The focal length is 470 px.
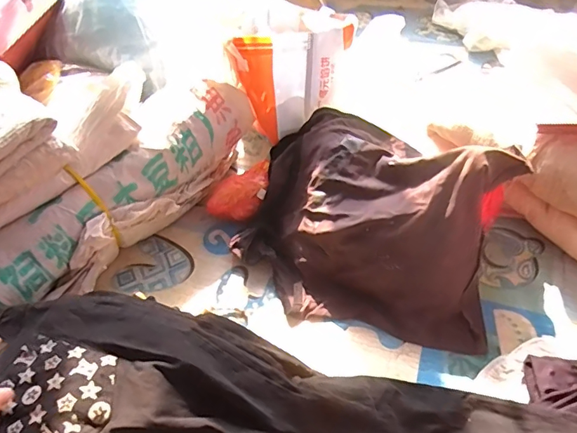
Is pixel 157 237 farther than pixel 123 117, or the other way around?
pixel 157 237

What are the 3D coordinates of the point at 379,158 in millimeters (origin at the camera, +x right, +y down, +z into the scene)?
(162, -103, 831)

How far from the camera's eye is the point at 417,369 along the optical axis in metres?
0.713

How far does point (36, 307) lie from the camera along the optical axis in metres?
0.595

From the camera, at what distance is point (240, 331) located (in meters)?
0.629

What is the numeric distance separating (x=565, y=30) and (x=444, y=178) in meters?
0.730

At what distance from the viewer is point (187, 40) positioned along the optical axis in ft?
3.843

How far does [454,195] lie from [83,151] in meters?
0.590

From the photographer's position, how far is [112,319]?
22.57 inches

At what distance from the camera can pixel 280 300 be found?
813 mm

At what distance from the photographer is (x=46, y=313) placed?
58.7 centimetres

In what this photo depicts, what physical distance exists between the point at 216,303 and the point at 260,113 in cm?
39.2

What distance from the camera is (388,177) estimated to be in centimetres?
80.6

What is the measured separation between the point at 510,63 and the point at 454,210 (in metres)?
0.629

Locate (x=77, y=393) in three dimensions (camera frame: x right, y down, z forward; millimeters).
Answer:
(-223, 188, 495)

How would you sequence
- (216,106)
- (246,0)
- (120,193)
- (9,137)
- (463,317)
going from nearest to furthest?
(9,137), (463,317), (120,193), (216,106), (246,0)

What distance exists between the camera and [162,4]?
1091 mm

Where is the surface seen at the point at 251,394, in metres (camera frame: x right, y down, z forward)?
(-0.041, 0.199, 0.523)

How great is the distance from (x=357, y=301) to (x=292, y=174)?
266 mm

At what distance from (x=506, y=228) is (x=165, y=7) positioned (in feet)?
2.946

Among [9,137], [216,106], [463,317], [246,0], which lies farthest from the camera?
[246,0]

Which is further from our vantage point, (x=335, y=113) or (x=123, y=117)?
(x=335, y=113)

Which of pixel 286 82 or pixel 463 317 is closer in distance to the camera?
pixel 463 317
